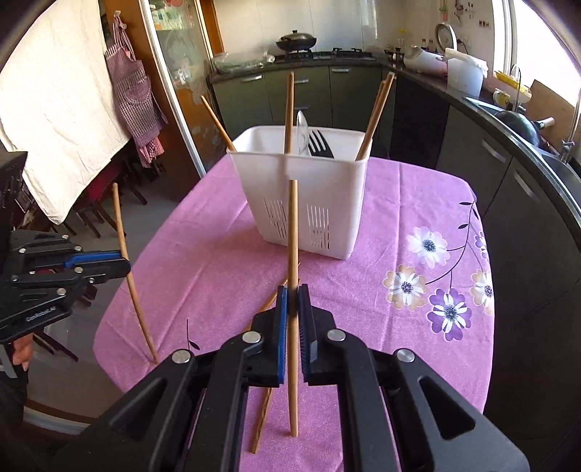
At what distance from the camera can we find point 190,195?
0.45m

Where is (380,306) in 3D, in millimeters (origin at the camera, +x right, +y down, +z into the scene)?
(112, 82, 248)

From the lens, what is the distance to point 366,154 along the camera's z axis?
0.573 feet

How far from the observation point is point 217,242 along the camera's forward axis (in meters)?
0.35

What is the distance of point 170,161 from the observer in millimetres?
1280

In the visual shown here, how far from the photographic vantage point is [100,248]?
1.47 meters

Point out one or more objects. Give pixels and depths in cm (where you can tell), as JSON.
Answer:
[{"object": "pink flowered cloth", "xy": [399, 218], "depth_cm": 32.8}, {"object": "white slotted utensil holder", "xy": [301, 203]}]

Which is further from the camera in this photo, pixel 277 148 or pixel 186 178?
pixel 186 178

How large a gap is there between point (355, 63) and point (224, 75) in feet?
3.17

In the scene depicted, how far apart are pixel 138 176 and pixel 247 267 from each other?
239.8cm

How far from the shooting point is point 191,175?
134.7cm

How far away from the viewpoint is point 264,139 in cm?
24.8

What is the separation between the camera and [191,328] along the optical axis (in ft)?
0.86

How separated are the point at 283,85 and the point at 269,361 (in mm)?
1740

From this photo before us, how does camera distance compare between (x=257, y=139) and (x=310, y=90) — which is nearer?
(x=257, y=139)

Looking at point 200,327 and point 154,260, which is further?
point 154,260

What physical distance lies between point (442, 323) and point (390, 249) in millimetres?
128

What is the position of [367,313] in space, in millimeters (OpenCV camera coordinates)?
(94, 88, 246)
